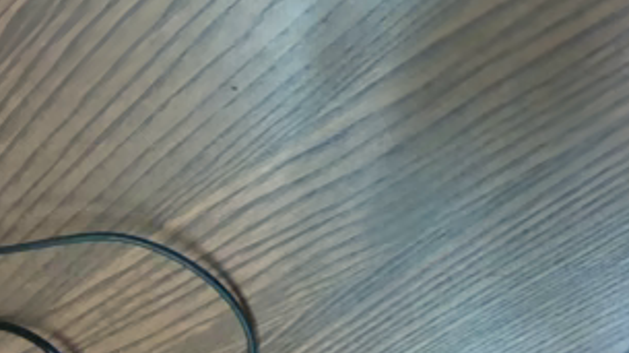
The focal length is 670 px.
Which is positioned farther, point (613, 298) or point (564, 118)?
point (613, 298)

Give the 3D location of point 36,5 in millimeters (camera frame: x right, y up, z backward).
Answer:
(-126, 77, -295)

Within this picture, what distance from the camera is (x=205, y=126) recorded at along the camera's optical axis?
0.301 m

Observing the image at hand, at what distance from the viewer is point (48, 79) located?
0.305 m

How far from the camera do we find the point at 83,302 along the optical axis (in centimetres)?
34.1

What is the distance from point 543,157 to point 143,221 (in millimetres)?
184

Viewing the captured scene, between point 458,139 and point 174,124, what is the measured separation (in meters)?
0.126

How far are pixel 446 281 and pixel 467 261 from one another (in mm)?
14

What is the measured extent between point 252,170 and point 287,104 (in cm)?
3.5

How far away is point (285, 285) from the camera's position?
0.320m

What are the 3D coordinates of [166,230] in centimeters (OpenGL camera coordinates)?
(-7.2, -2.6, -32.0)

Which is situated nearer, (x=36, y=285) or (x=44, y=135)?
(x=44, y=135)

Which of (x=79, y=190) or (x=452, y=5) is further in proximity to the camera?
(x=79, y=190)

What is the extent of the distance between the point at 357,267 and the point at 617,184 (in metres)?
0.115

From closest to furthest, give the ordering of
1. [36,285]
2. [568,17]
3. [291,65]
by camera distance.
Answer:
[568,17] → [291,65] → [36,285]

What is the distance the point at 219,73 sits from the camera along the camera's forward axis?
29.2cm

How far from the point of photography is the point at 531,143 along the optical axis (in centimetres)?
28.2

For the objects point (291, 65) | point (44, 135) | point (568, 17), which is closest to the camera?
point (568, 17)

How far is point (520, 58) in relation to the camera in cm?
27.2

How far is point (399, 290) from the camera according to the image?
1.021ft

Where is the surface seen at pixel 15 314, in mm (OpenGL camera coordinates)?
(-161, -74, -350)

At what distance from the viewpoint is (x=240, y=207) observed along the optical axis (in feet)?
1.019
